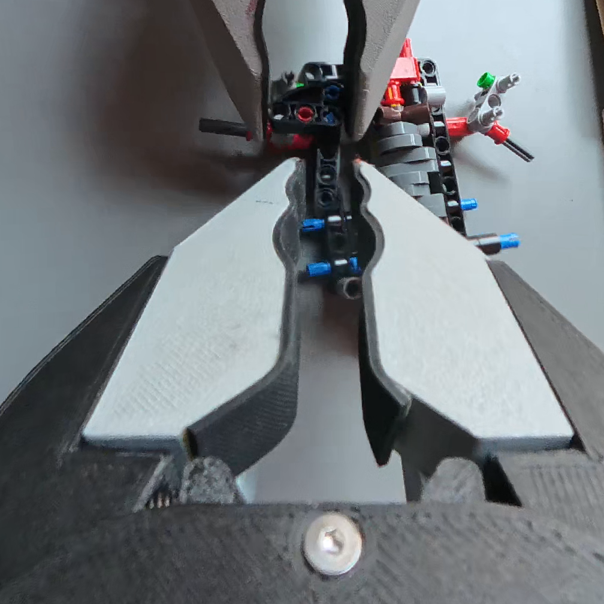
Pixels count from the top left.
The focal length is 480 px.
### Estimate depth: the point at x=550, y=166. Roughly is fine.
8 in

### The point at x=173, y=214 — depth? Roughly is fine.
7 in

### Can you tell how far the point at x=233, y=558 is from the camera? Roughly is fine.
2 in

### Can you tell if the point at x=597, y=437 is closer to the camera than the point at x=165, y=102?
yes

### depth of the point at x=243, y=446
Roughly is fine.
3 in

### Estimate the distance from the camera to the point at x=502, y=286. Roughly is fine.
3 in

